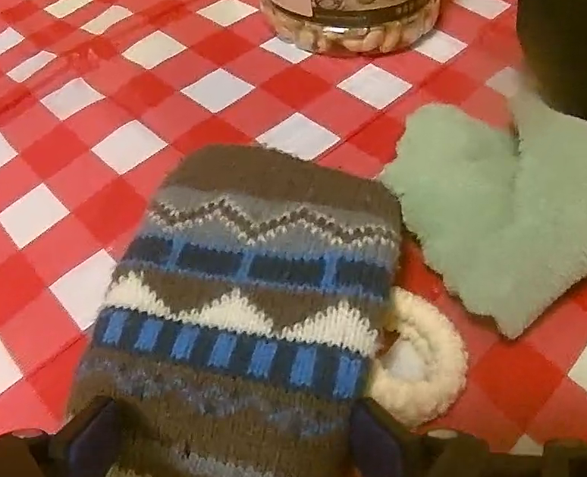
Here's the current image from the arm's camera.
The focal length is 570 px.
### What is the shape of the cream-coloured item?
A rough ring or loop

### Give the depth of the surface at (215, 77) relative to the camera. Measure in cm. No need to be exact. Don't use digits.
Twenty-eight centimetres

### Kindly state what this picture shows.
The picture shows a patterned knitted item, a curled cream item and a fuzzy pale green fabric item on a red and white checked tablecloth, with a clear container partly visible behind them.

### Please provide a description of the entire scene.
A brown knitted item with blue, grey and white patterned bands lies on a red and white checked tablecloth, between the gripper's fingers. A curled cream-coloured item and a fuzzy pale green fabric item lie to its right. Part of a clear container holding nut-like pieces is visible at the top, and a dark object appears in the upper right corner.

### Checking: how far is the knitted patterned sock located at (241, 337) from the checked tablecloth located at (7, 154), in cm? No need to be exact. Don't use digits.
Seventeen centimetres

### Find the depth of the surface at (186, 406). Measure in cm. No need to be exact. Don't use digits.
Fifteen centimetres

